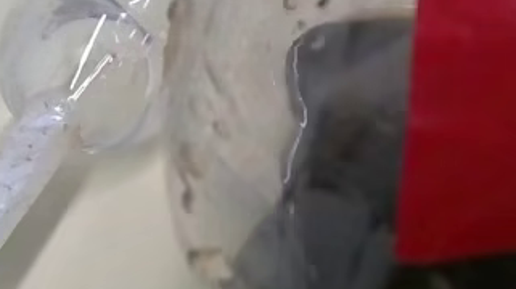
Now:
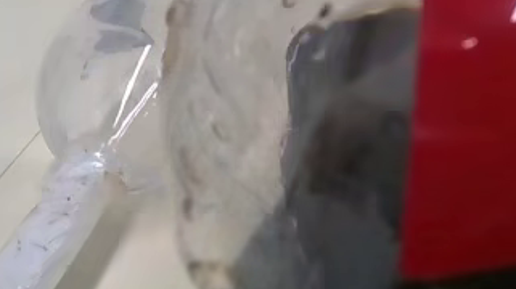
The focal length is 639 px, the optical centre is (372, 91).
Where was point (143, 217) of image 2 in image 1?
[97, 174]
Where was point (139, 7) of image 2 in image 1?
out of view
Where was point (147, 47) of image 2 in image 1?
[104, 15]
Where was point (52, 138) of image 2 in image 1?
[11, 97]
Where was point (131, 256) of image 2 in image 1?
[85, 207]
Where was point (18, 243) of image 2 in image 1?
out of view
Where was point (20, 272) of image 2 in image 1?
out of view
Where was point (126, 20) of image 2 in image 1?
out of view
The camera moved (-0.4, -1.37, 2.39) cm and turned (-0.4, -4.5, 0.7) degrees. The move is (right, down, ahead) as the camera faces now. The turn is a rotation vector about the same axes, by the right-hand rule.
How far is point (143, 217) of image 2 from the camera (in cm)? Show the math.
Same point in image 1: (97, 174)
Lens distortion: small
With the camera's turn undone = (97, 174) rotated by (0.4, 4.5, -0.7) degrees = (156, 170)
Shift in y = 170 - 217 = -47 px
Pixels from centre = 170 - 91 = 79 px
Depth = (focal length × move down - pixels from centre × move ahead) / shift = (639 × (-1.37) - 79 × 2.39) / (-47) = (-875.43 - 188.81) / (-47) = -1064.24 / (-47) = 22.6 cm
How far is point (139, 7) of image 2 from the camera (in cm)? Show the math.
Same point in image 1: out of view, so can't triangulate
Depth by eye ≈ 20.7 cm
